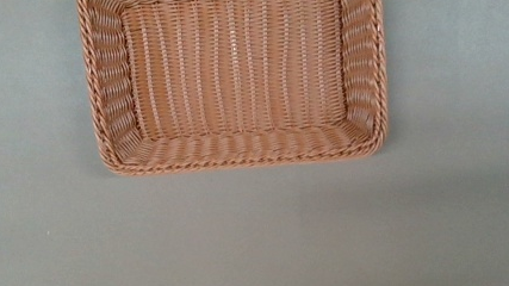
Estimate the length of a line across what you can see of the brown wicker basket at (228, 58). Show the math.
Real size ≈ 34.3 cm
Edge pixels: (87, 72), (383, 46)
Size in pixels = √((383 - 87)² + (72 - 46)²) = 297 px
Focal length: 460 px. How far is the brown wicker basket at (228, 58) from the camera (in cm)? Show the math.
Distance = focal length · real size / size in pixels = 460 · 34.3 / 297 = 53.1 cm
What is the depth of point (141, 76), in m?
0.591
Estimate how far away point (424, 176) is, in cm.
61.3
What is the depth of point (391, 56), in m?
0.588
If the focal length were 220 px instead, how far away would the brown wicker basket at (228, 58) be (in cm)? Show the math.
Distance = focal length · real size / size in pixels = 220 · 34.3 / 297 = 25.4 cm
